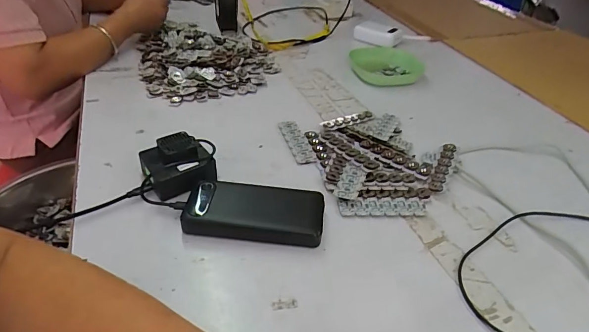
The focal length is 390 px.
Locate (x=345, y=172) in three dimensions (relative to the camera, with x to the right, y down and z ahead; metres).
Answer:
(0.068, 0.008, 0.521)

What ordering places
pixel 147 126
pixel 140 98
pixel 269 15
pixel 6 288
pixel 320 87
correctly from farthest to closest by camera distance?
pixel 269 15 → pixel 320 87 → pixel 140 98 → pixel 147 126 → pixel 6 288

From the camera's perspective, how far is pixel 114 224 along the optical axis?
0.444m

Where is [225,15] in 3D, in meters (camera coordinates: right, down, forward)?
(-0.165, -0.361, 0.927)

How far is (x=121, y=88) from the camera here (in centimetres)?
67.9

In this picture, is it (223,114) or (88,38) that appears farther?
(88,38)

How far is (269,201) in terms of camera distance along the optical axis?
45.3 centimetres

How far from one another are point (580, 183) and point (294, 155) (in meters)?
0.412

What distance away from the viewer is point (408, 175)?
53.0 cm

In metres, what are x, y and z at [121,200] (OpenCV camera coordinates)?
(-0.206, 0.041, 0.459)

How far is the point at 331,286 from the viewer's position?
0.386 metres

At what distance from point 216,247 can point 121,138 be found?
0.275 m

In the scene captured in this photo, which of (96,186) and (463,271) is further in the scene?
(96,186)

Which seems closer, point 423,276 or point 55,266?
point 55,266

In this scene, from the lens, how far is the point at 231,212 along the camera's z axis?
43.3 centimetres

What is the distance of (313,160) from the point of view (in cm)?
55.3

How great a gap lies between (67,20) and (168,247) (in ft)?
1.889

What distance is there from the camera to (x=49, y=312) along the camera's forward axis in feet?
0.782

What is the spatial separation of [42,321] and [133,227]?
0.210m

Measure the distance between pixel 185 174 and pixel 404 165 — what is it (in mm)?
300

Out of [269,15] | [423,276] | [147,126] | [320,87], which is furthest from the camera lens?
[269,15]

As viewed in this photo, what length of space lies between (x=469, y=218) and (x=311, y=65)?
482 mm

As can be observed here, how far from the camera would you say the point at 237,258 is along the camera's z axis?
414mm
